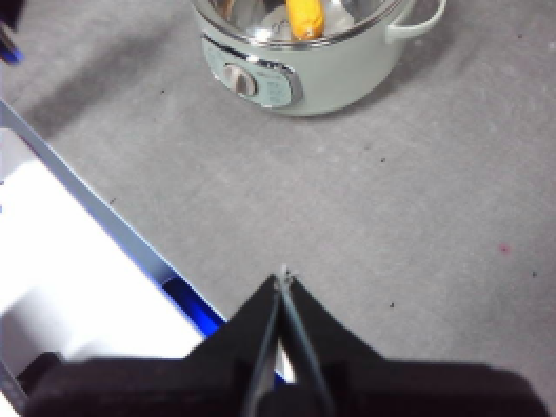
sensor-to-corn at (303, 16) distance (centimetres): 42.7
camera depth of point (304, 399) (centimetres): 6.8
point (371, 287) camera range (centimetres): 41.6
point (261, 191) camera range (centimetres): 46.2
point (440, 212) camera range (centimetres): 43.3
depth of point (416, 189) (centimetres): 44.4
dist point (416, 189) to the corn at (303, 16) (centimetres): 22.8
